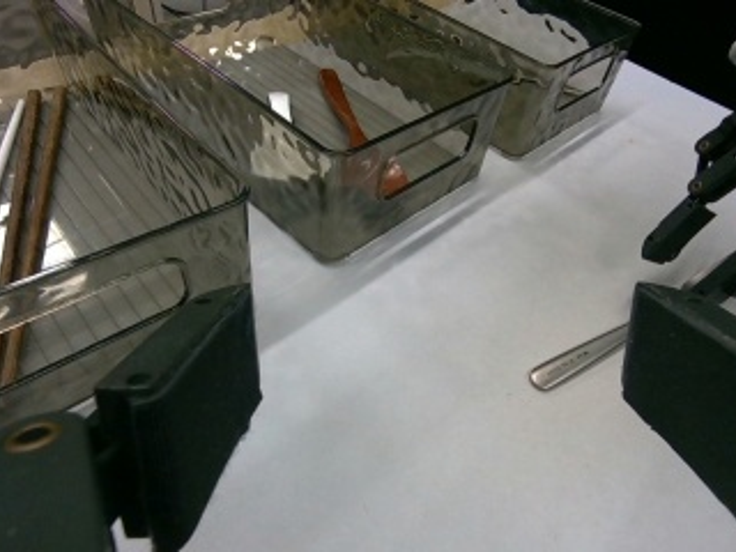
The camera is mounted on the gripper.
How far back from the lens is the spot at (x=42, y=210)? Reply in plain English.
Estimated at 285mm.
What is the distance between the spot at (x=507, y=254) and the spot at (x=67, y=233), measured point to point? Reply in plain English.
Close to 252mm.
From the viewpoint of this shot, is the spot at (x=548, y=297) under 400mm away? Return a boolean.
True
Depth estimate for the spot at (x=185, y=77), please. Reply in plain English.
295mm or so.
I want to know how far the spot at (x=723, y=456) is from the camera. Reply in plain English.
73mm from the camera.
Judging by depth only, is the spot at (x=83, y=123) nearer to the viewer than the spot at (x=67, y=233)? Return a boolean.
False
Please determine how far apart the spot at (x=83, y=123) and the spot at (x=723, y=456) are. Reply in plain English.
Somewhere around 390mm.
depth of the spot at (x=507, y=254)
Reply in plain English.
Maybe 309mm.
